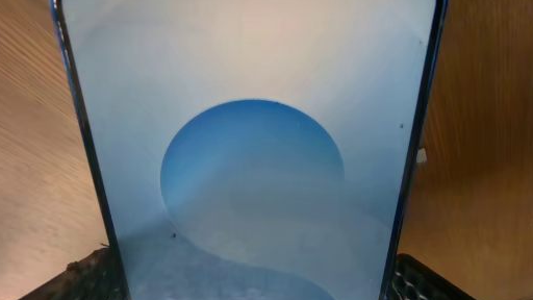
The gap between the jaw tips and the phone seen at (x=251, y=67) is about 0.057 meters.
